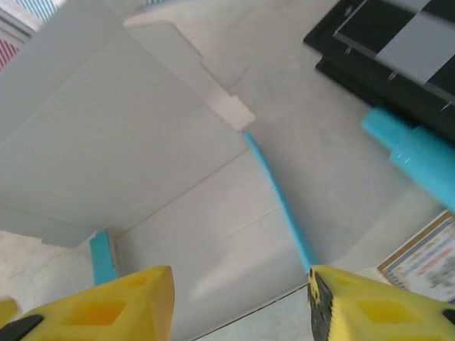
Query: Considering only horizontal position, should the checkerboard at (423, 43) be moved right or left to be centred in the frame?
Result: left
Query: Moving the paper box at (146, 166) horizontally to reach the small printed card at (443, 265): right or left?
Result: right
Query: To bring the paper box at (146, 166) to the teal tube at (433, 172), is the motion to the right or to the left in the image?
Result: right
